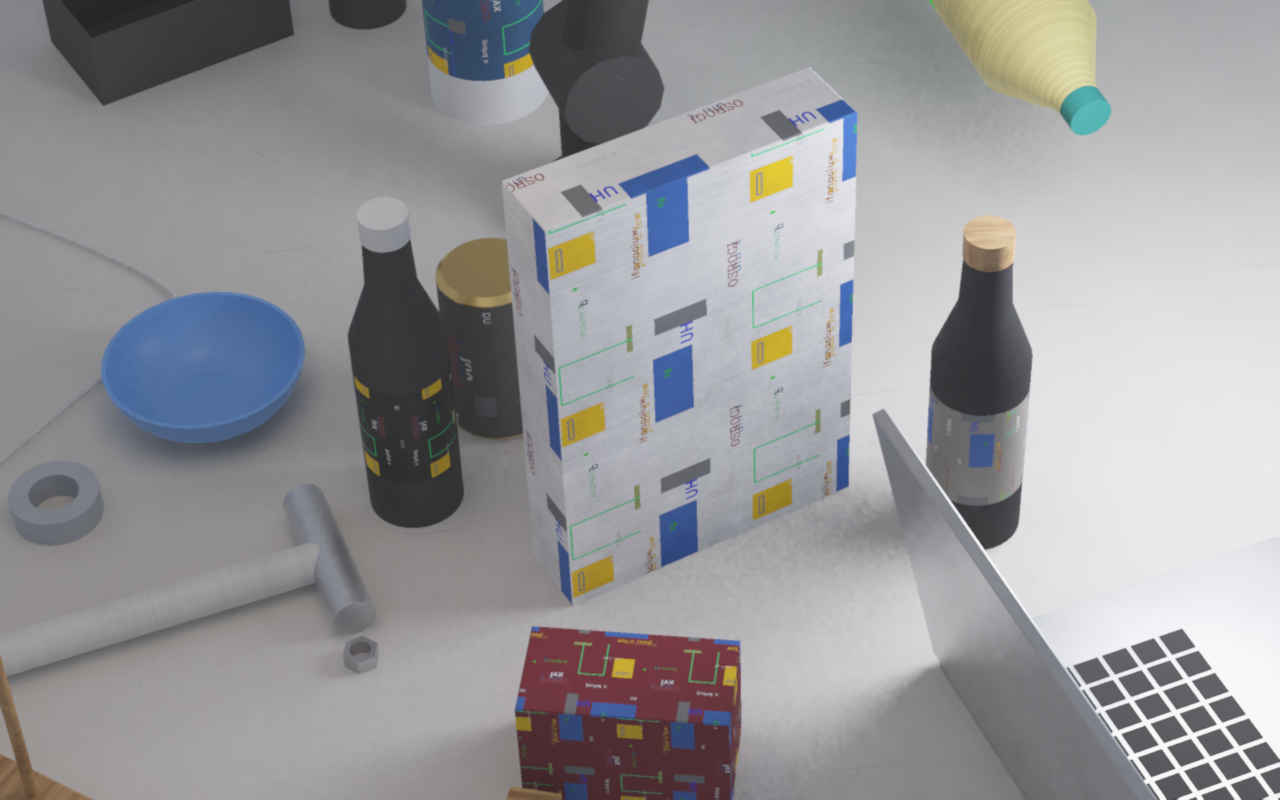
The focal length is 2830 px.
(1) Find the depth of the hammer at (x=213, y=593). I need it in centimeters. Round it. Spell it out.
Solution: One hundred seventy-two centimetres
(2) Find the depth of the can at (x=481, y=337). I need it in centimeters. Round it. Spell it out.
Solution: One hundred seventy-seven centimetres
(3) Find the depth of the bowl at (x=204, y=366). I need it in centimeters. Round it. Spell it out.
Solution: One hundred eighty-nine centimetres
